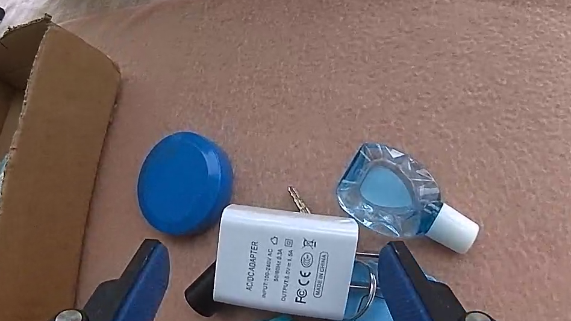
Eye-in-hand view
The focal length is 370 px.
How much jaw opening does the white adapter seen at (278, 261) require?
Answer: about 0.046 m
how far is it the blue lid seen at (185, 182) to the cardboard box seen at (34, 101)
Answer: about 0.089 m
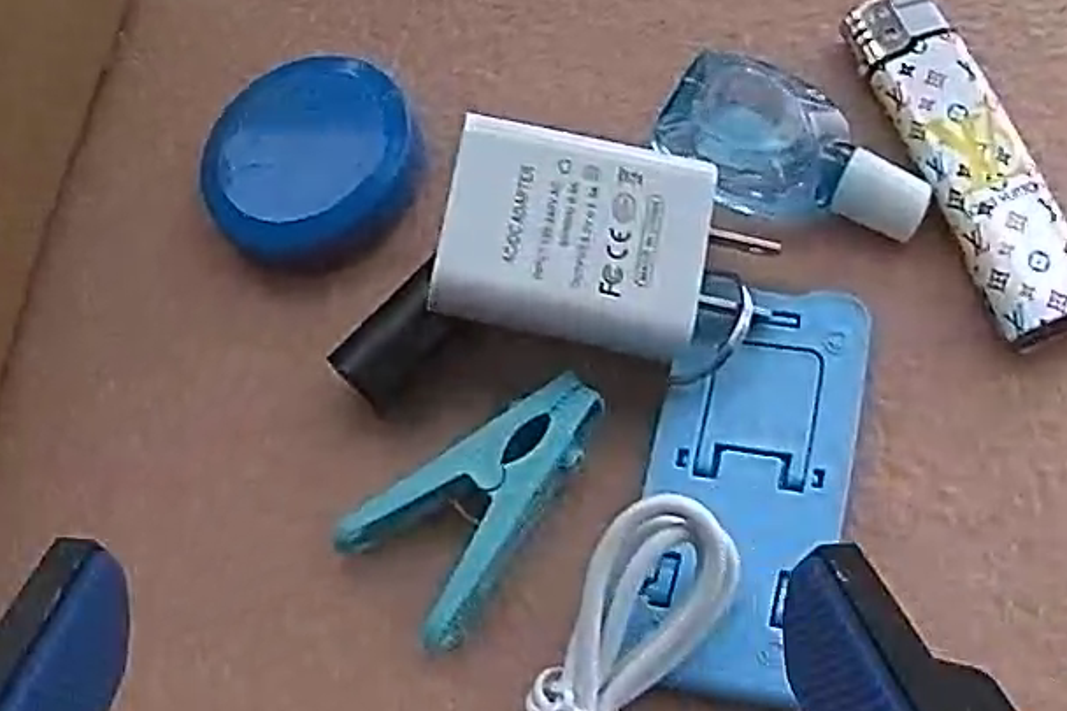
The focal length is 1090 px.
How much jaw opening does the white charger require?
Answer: about 0.046 m
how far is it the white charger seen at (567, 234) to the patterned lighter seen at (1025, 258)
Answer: about 0.087 m
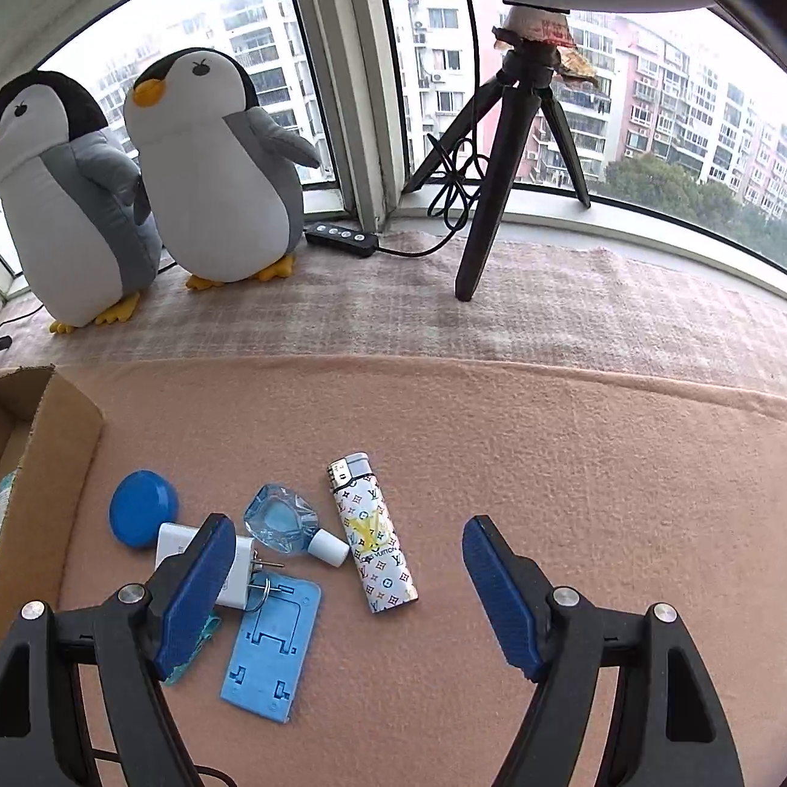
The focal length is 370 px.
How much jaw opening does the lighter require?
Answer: about 0.023 m
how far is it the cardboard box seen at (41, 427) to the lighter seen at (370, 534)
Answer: about 0.214 m
